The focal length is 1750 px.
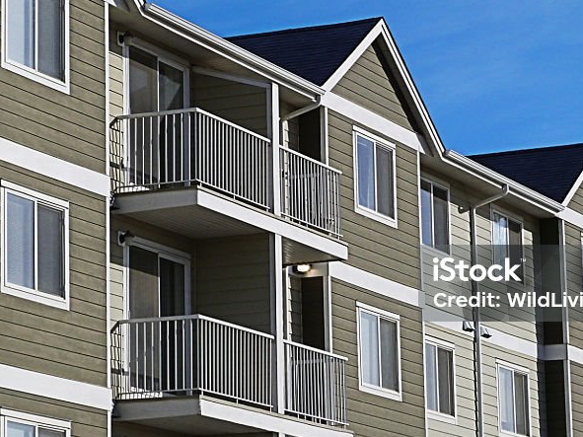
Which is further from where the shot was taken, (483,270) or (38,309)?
(483,270)

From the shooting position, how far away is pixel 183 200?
86.5 feet

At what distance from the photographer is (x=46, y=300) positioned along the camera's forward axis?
78.5 ft

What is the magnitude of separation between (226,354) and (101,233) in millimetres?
2931

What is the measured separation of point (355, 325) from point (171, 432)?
17.4 feet

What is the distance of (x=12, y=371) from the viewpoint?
75.4ft

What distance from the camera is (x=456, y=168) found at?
119 feet

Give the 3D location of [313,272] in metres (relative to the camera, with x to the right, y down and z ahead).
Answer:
(0.38, 0.95, 30.91)

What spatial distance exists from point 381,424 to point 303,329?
256 cm

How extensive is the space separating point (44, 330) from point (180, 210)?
369 cm

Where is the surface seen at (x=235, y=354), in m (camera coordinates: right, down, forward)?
(-0.86, 2.08, 26.95)

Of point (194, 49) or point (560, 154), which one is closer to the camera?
point (194, 49)

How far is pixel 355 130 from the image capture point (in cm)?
3273

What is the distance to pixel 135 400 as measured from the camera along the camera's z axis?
25.6m

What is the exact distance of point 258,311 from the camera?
2843 cm

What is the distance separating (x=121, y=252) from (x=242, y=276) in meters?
2.46

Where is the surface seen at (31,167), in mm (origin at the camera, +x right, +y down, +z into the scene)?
(-3544, -699, 23909)

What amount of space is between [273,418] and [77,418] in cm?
414

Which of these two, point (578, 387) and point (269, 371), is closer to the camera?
point (269, 371)

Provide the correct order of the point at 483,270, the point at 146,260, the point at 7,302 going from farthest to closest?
the point at 483,270, the point at 146,260, the point at 7,302

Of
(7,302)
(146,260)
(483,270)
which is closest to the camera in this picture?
(7,302)

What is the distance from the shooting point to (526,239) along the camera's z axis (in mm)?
40429

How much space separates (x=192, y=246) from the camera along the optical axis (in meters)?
29.1
